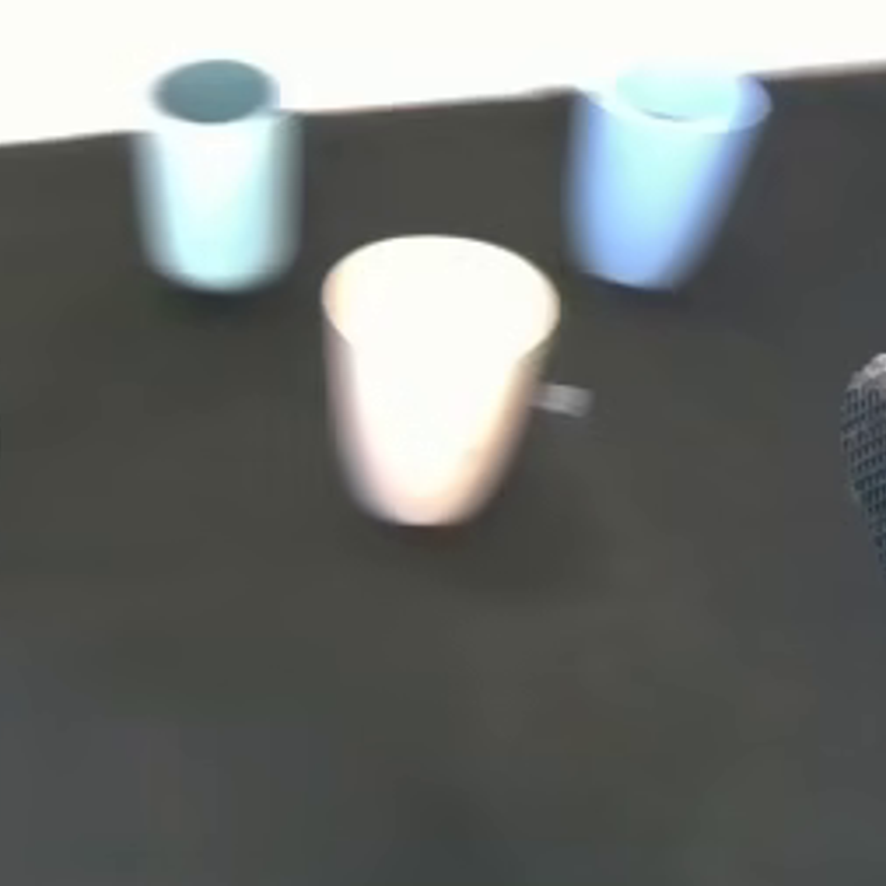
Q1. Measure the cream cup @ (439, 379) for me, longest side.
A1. 11.7 centimeters

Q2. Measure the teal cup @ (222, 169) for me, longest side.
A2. 11.6 centimeters

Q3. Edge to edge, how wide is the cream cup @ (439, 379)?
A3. 8.1 centimeters

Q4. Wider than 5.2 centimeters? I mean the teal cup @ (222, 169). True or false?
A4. true

